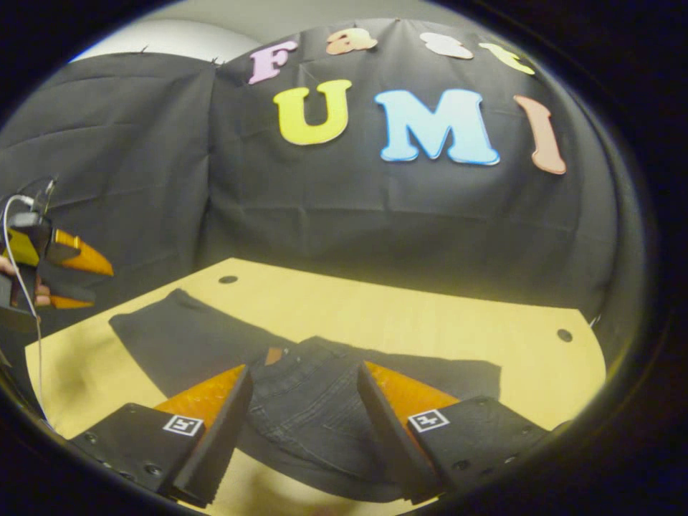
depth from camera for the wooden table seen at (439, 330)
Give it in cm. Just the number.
42.8

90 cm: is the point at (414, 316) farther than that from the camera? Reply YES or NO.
NO

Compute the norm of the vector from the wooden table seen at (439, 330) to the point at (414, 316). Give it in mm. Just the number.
73

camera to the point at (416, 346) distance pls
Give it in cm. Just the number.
37.7

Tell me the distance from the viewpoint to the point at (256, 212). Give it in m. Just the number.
0.905

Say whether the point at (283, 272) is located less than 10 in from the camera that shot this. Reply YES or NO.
NO

